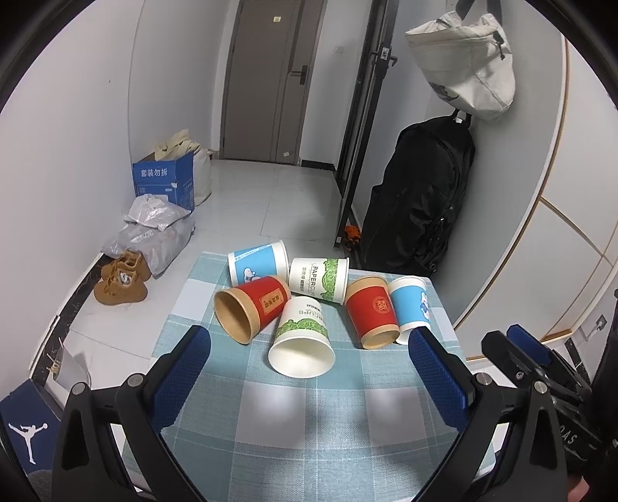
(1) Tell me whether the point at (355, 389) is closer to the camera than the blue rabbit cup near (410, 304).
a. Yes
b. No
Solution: a. Yes
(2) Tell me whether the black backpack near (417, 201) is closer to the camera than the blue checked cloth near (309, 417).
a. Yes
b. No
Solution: b. No
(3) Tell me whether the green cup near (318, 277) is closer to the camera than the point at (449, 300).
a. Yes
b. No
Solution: a. Yes
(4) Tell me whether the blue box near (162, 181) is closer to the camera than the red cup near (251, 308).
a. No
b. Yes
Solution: a. No
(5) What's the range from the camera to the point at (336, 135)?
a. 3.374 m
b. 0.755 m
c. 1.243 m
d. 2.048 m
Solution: d. 2.048 m
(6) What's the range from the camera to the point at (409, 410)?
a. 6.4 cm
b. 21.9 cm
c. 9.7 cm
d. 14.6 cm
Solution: b. 21.9 cm
